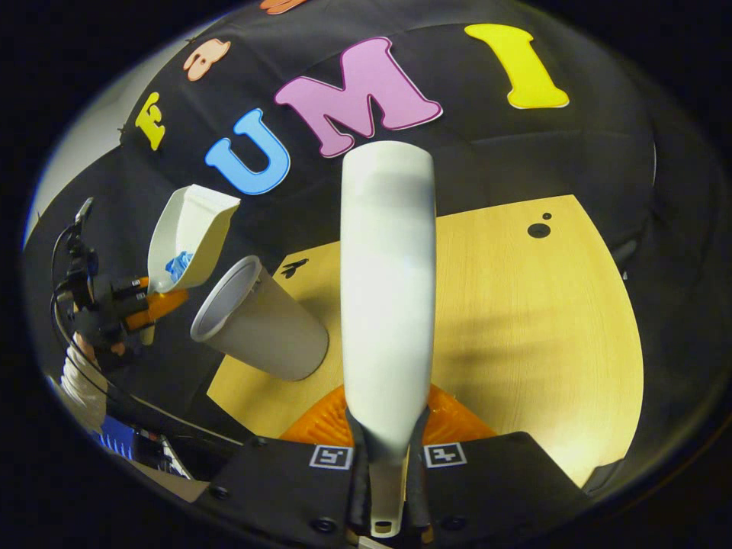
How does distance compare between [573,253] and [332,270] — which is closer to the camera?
[573,253]

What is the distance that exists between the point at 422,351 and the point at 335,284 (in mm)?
640

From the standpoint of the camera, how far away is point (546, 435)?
18.9 centimetres

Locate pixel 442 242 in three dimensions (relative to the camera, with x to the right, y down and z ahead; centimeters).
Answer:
(19.9, -9.5, 60.9)

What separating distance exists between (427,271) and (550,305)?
0.39 meters

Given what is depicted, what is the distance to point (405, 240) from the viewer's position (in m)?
0.09

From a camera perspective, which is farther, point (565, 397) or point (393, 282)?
point (565, 397)

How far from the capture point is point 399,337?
86mm

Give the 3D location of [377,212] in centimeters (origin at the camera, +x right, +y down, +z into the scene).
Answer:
(0.4, -2.6, 8.6)

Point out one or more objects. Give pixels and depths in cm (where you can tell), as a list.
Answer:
- small broom [387,290]: 8.5 cm
- white sleeve [81,385]
- pale wooden bench [524,320]: 34.8 cm
- white garbage bin [258,320]: 37.8 cm

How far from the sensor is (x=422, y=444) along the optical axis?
0.07 meters

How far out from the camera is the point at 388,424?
8.5cm

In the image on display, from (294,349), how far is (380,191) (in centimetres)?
43.6

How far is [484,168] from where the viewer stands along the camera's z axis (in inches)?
20.53

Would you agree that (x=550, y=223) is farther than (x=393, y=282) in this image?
Yes

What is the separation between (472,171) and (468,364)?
51.9 cm

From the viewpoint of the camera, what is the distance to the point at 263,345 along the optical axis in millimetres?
396

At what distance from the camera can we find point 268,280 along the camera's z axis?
41.1 centimetres
